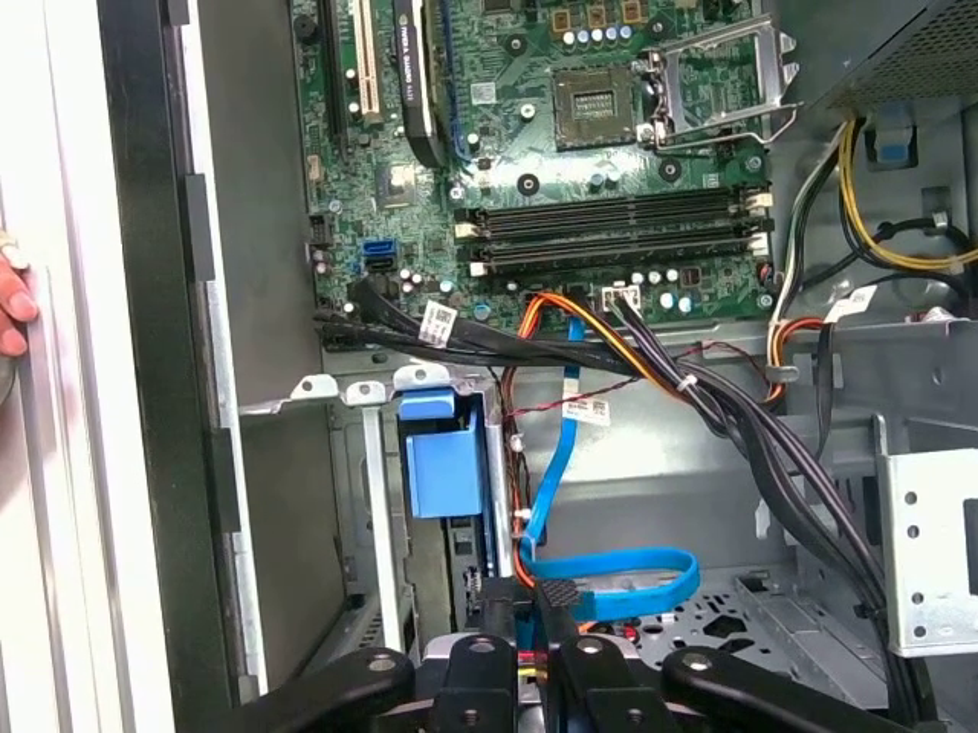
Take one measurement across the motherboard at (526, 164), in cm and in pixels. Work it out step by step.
Actual span ≈ 24.4 cm
Endpoints: (306, 164), (766, 164)
Span in pixels = 766 − 306 = 460 px
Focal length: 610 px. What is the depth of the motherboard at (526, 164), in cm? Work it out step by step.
Distance from the camera = focal length × actual span ÷ span in pixels = 610 × 24.4 ÷ 460 = 32.4 cm
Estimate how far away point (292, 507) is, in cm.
27.8
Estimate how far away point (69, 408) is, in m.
0.36
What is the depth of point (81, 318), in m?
0.36
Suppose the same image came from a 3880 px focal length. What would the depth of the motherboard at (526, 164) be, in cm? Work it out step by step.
Distance from the camera = focal length × actual span ÷ span in pixels = 3880 × 24.4 ÷ 460 = 205.8 cm
